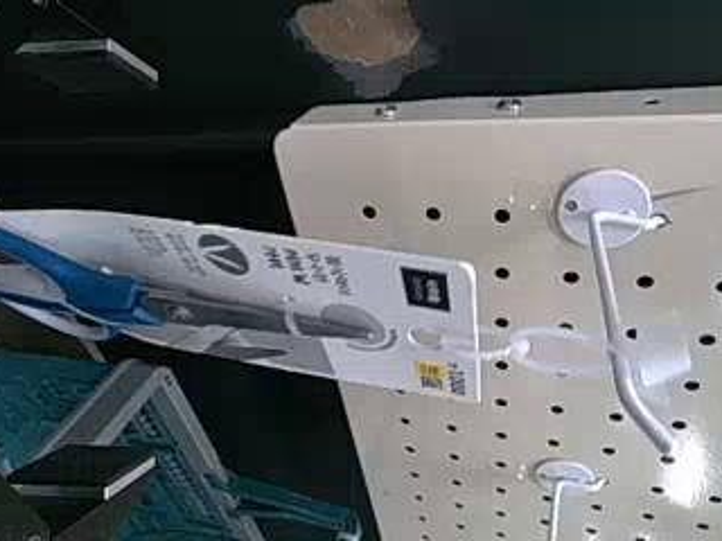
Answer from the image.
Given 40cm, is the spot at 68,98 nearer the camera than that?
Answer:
Yep.
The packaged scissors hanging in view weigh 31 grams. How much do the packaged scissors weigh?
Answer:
The packaged scissors weigh 31 grams.
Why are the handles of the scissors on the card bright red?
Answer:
They're blue, not red.
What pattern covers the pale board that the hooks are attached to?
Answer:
Rows of small round holes
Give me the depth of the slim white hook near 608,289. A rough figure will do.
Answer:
14cm.
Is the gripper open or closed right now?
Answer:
The gripper looks open, with its two dark fingertips spread apart on the left side.
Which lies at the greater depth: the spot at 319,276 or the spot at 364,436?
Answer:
The spot at 364,436.
